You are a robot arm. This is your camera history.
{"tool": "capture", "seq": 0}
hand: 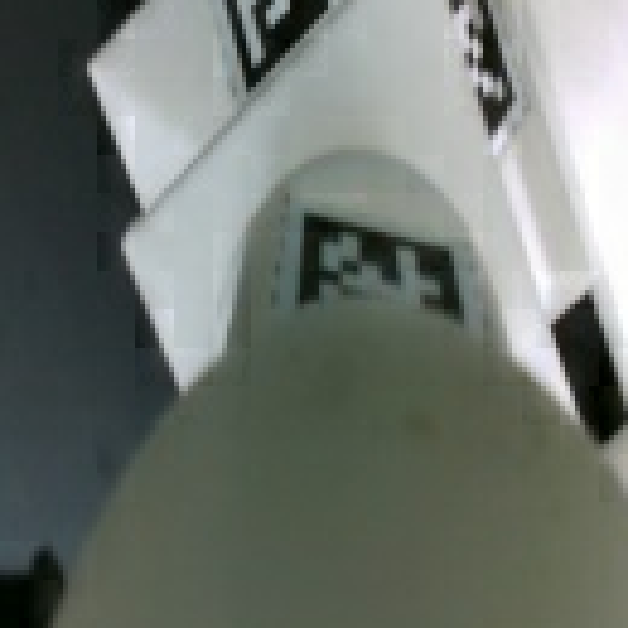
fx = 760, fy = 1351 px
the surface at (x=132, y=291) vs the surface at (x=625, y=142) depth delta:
4.1 centimeters
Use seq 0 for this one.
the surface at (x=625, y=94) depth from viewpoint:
15.0 centimeters
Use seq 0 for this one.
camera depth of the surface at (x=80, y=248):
19.1 centimeters
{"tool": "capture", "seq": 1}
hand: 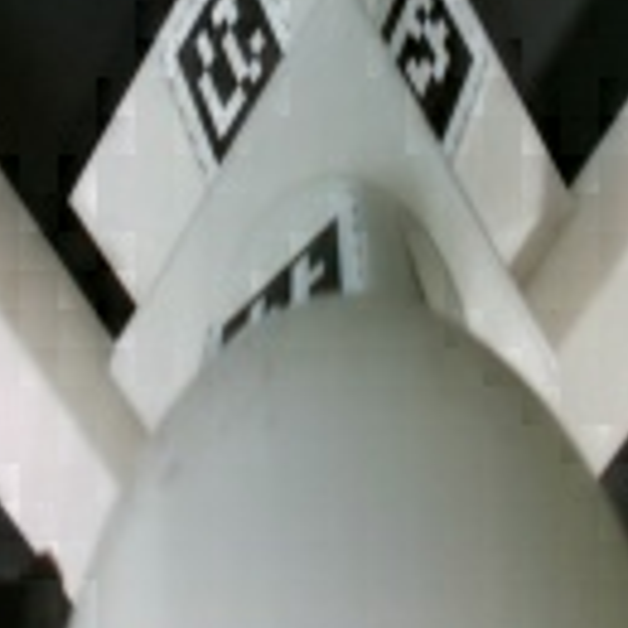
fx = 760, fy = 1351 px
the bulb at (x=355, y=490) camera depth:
6.6 centimeters
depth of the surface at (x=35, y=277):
17.7 centimeters
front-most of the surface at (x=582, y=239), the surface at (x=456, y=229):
The surface at (x=456, y=229)
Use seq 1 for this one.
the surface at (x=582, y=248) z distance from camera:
17.5 centimeters
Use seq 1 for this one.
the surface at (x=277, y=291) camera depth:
11.0 centimeters
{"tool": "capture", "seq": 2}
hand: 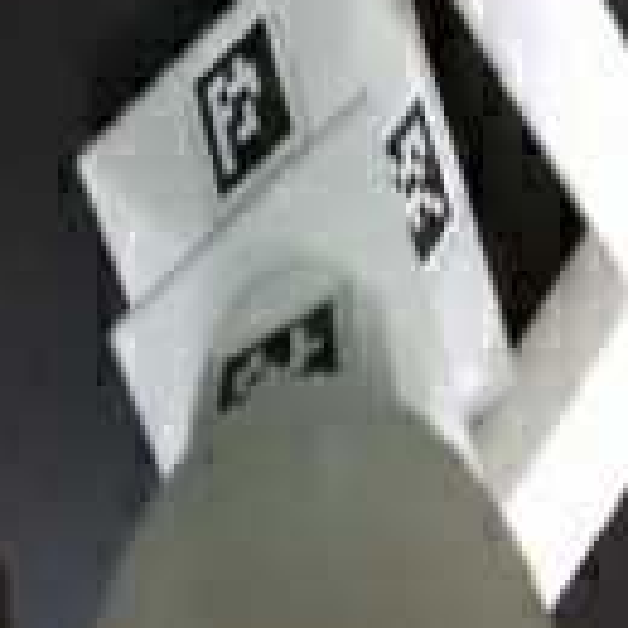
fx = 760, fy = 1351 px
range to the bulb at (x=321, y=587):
7.8 centimeters
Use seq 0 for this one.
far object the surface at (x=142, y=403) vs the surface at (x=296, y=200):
The surface at (x=142, y=403)
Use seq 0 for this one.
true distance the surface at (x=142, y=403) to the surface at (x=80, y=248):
2.8 centimeters
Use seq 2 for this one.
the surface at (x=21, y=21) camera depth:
19.3 centimeters
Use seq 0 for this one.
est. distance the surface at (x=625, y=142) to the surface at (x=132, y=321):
11.8 centimeters
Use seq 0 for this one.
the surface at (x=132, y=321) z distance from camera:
19.5 centimeters
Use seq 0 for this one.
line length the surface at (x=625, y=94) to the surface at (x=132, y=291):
11.7 centimeters
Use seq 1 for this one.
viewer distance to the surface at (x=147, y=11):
17.8 centimeters
